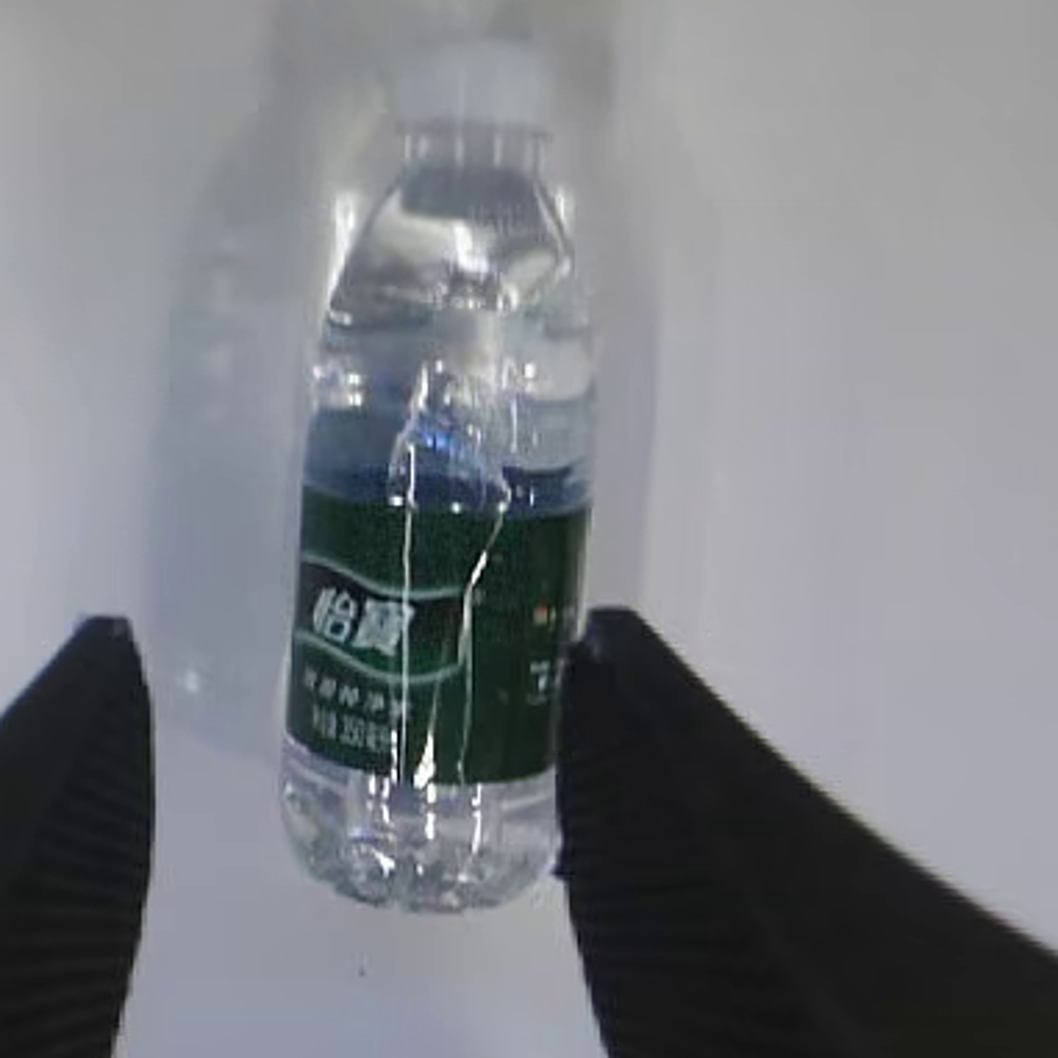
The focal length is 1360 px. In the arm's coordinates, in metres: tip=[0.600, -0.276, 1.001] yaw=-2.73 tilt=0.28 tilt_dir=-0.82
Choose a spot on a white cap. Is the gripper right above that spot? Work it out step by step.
White cap: pixel (479, 79)
Where the gripper would land: (401, 377)
Gap right in the picture ~ 0.014 m
Gap up in the picture ~ 0.057 m
Picture right, in the arm's axes = (cos(yaw), sin(yaw)) = (cos(-2.73), sin(-2.73)) = (-0.916, -0.400)
Picture up, in the arm's axes = (-sin(yaw), cos(yaw)) = (0.400, -0.916)
Move = gap right * picture right + gap up * picture up = 0.014 * (-0.916, -0.400) + 0.057 * (0.400, -0.916) = (0.010, -0.058) m
New position = tip + move = (0.600, -0.276) + (0.010, -0.058) = (0.610, -0.334) m
Distance to move = sqrt(0.010**2 + (-0.058)**2) = 0.059 m
Lined up (within 0.02 m)? 0.059 >= 0.02, so no
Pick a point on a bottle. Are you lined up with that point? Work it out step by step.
Bottle: pixel (448, 454)
Where the gripper would land: (401, 377)
Gap right in the picture ~ 0.009 m
Gap up in the picture ~ -0.014 m
Picture right, in the arm's axes = (cos(yaw), sin(yaw)) = (cos(-2.73), sin(-2.73)) = (-0.916, -0.400)
Picture up, in the arm's axes = (-sin(yaw), cos(yaw)) = (0.400, -0.916)
Move = gap right * picture right + gap up * picture up = 0.009 * (-0.916, -0.400) + (-0.014) * (0.400, -0.916) = (-0.014, 0.009) m
New position = tip + move = (0.600, -0.276) + (-0.014, 0.009) = (0.586, -0.267) m
Distance to move = sqrt((-0.014)**2 + 0.009**2) = 0.017 m
Lined up (within 0.02 m)? 0.017 < 0.02, so yes
